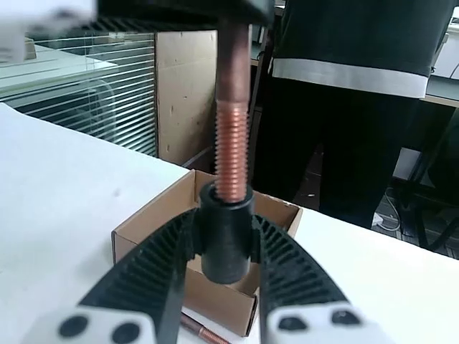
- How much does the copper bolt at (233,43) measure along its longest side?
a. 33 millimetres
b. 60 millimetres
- b.
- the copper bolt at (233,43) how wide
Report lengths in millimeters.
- 10 millimetres
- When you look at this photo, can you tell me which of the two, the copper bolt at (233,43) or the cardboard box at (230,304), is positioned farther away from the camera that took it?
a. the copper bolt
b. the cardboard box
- b.
